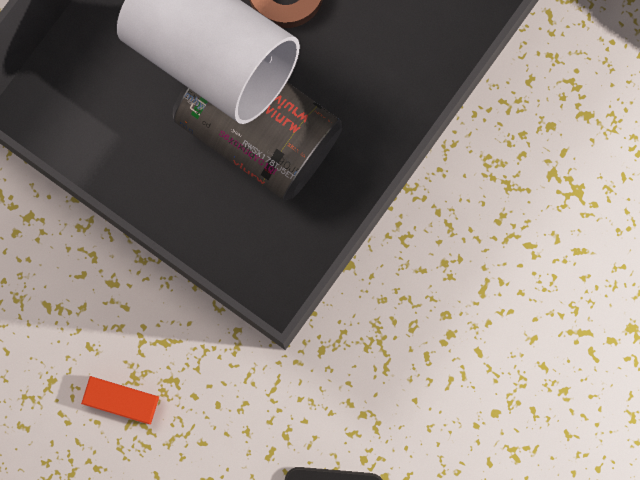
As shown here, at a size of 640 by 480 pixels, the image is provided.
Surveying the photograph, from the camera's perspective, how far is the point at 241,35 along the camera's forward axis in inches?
44.64

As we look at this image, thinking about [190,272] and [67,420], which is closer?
[190,272]

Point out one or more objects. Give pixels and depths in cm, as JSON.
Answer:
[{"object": "mug", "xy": [213, 50], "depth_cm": 113.4}]

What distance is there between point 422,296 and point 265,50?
0.250 meters

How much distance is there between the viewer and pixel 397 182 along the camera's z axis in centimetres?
115.6

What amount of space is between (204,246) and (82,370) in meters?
0.133

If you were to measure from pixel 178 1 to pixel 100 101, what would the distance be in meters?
0.162

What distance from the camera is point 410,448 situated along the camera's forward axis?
1.255 m

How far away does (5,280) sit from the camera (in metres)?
1.266

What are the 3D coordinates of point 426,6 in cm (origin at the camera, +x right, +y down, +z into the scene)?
(8.3, -18.3, 128.8)

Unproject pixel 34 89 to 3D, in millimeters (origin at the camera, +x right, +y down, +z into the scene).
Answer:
(-222, -117, 1279)

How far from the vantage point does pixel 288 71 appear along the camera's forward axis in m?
1.189

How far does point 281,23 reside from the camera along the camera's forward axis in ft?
4.172

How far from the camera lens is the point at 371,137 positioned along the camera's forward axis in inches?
50.28

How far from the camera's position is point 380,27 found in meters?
1.286

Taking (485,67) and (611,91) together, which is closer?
(485,67)

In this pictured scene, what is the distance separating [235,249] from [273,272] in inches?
1.35
